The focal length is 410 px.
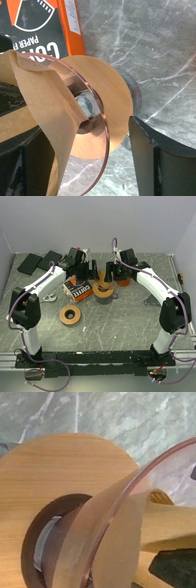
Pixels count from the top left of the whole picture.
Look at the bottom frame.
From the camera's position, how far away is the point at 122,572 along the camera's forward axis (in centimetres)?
12.4

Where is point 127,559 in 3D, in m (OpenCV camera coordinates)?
(0.008, 0.021, 0.125)

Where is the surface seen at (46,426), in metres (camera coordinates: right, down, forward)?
(-0.040, -0.048, 0.319)

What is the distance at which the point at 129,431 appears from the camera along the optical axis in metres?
0.372

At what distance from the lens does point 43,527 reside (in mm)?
200

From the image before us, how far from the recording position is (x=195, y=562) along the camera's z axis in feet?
0.493

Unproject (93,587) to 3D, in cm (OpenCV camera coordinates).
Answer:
(-0.2, 3.0, 12.6)

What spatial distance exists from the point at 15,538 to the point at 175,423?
0.829ft

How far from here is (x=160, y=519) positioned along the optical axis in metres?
0.147

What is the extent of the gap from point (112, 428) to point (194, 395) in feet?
0.332

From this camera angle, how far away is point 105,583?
0.401 feet

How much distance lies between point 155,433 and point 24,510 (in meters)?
0.224

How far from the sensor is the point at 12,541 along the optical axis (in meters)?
0.190

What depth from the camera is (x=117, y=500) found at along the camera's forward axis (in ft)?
0.434

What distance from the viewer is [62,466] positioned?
203 millimetres
